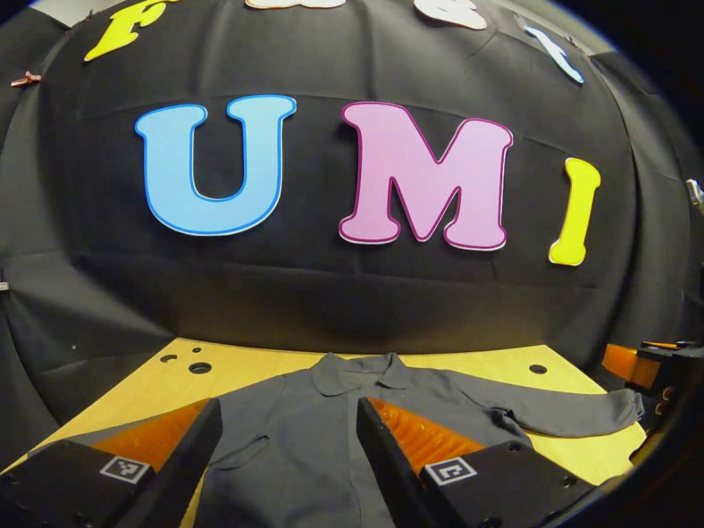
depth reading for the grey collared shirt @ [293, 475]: 28.7 centimeters
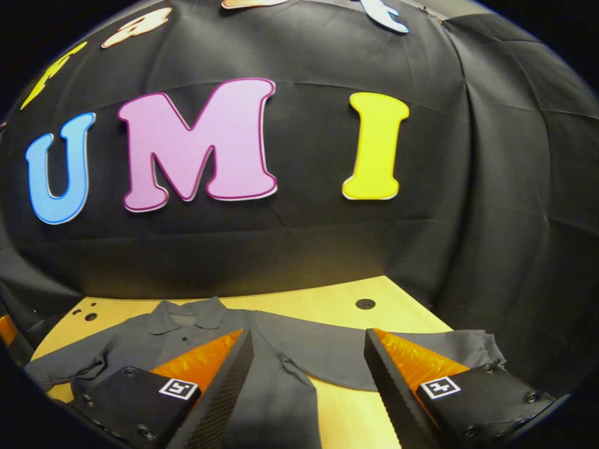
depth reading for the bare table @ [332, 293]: 62.1 centimeters
